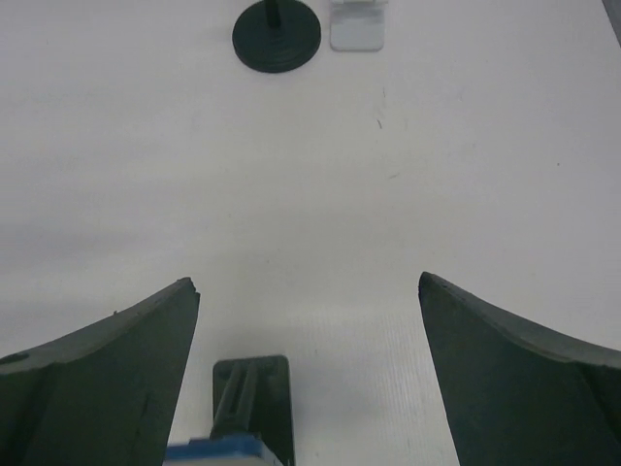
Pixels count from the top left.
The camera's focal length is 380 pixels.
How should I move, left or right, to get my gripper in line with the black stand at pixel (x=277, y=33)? Left
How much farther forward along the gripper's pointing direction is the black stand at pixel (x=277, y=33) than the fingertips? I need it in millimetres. 413 mm
